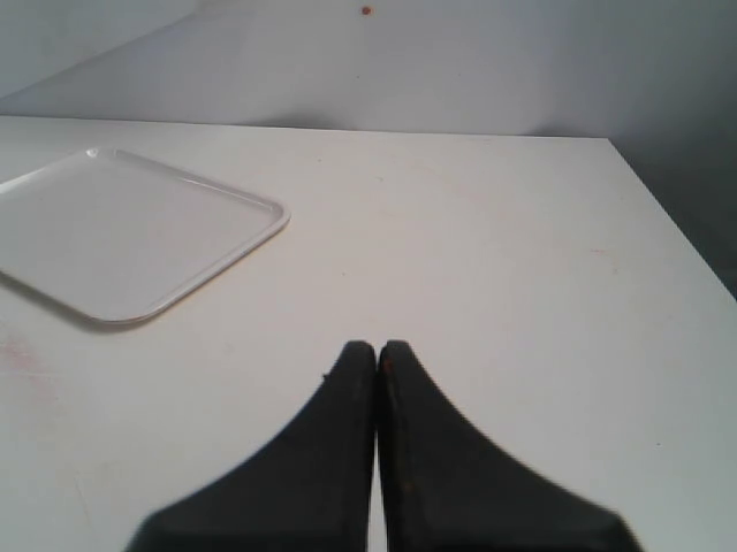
Between the spot at pixel (489, 257) and the spot at pixel (441, 499), the one that comes first in depth is the spot at pixel (441, 499).
Between the spot at pixel (242, 457) and the spot at pixel (235, 351), the one more in the foreground is the spot at pixel (242, 457).
The image puts the spot at pixel (167, 353) at a depth of 364 mm.
The spot at pixel (203, 327) is at a depth of 386 mm.
In camera coordinates, the spot at pixel (185, 350) has a depth of 368 mm.
Straight-line distance, the spot at pixel (242, 457) to the spot at pixel (489, 257): 261 mm.
Between the spot at pixel (203, 327) and the spot at pixel (441, 499), the distance is 348 mm.
The spot at pixel (185, 350) and the spot at pixel (167, 353) sit about 11 mm from each other.
